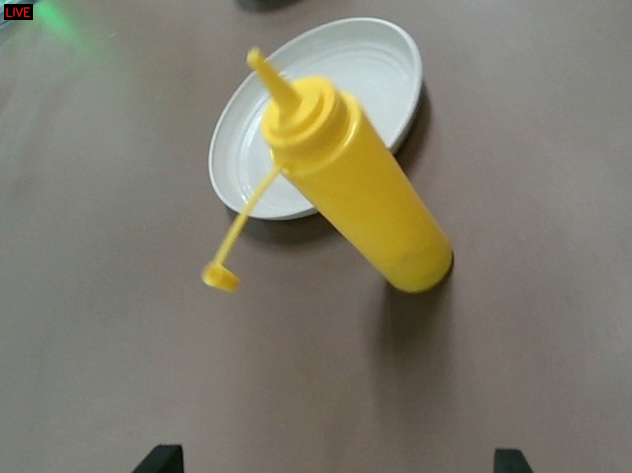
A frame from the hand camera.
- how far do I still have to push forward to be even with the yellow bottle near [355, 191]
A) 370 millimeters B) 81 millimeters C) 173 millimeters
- B
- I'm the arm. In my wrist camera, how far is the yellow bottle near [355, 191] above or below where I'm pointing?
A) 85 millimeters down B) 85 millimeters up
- B
